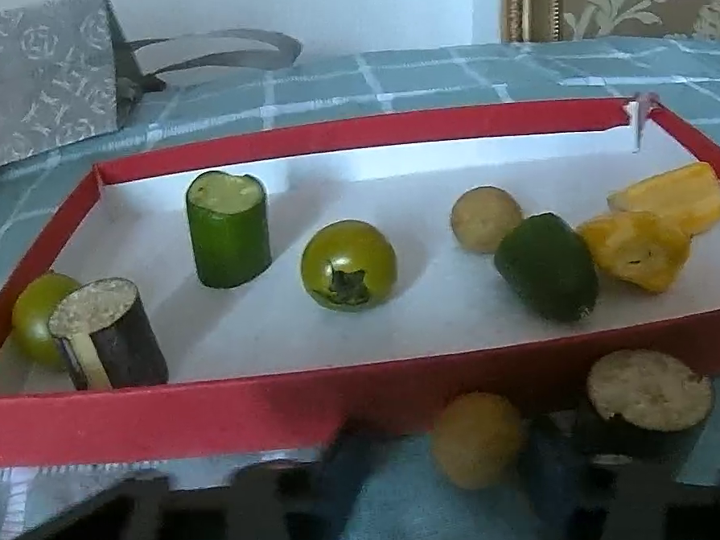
1. If paint floods the photo upward from the bottom, does the green tomato at (x=348, y=265) stay clear of it longer than the small orange-brown fruit at (x=479, y=438)?
Yes.
2. If the arm picks up the green tomato at (x=348, y=265) and sets it down on the small orange-brown fruit at (x=479, y=438), is its sideways motion in the image leftward?
No.
3. Measuring horizontal pixel position from the image's left edge, is the green tomato at (x=348, y=265) nearer to that edge than the brown round fruit at (x=487, y=219)?
Yes.
